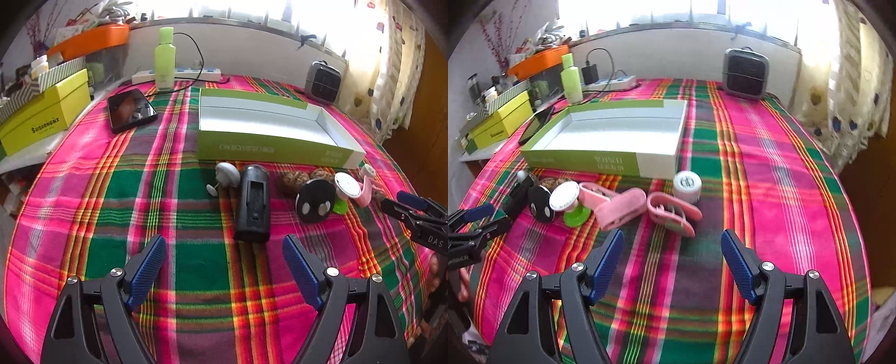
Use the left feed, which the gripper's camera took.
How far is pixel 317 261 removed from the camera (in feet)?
0.252

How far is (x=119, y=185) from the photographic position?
0.149 metres

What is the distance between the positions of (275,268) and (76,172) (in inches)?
9.15

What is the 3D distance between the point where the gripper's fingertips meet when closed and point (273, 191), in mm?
69

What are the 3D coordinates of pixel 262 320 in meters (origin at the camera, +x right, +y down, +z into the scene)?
(0.026, 0.087, 0.090)

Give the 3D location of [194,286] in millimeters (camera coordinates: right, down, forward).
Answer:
(-20, 65, 103)

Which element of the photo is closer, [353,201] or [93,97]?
[353,201]

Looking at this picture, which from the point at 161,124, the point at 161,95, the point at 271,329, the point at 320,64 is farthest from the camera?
the point at 320,64

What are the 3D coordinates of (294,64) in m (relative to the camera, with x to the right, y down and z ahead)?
(0.294, -0.524, 0.530)

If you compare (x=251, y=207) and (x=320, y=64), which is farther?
(x=320, y=64)

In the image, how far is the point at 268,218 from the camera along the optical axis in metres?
0.122

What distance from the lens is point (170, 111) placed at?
0.847 ft

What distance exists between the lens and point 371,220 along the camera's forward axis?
0.155 m

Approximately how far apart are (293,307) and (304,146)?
16.1 cm

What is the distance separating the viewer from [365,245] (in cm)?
13.1

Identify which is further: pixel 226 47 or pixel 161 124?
pixel 226 47

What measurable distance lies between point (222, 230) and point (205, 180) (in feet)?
0.177

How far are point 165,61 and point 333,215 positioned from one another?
0.404 m

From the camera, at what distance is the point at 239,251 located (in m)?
0.123

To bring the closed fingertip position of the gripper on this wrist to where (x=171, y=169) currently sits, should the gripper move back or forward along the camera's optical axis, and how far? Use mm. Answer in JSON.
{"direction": "forward", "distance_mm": 39}

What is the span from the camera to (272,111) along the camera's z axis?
28.5cm

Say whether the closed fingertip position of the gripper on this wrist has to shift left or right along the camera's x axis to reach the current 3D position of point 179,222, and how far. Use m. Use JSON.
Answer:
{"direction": "left", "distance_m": 0.035}

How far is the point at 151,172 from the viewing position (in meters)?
0.164

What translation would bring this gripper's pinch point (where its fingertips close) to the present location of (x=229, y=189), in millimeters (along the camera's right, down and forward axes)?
(6, -36, 30)

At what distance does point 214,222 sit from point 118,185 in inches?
4.04

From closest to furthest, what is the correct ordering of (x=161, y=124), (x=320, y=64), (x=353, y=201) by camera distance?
(x=353, y=201) → (x=161, y=124) → (x=320, y=64)

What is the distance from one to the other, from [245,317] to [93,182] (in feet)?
0.623
